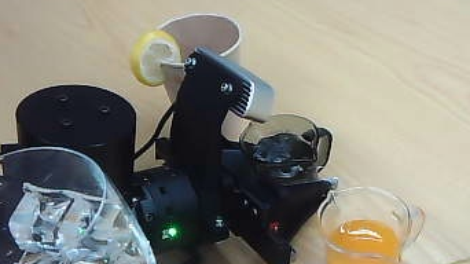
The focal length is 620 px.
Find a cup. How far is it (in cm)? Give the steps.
Pixel: (367, 224)
Endpoints: (322, 228), (400, 261)
Apparent span = sqrt((400 - 322)^2 + (261 - 228)^2) = 85 px
Real span: about 5.4 cm
Depth = focal length * real span / apparent span = 620 * 5.4 / 85 = 39.4 cm
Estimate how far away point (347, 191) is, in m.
0.42
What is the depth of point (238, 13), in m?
0.70
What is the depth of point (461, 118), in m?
0.55
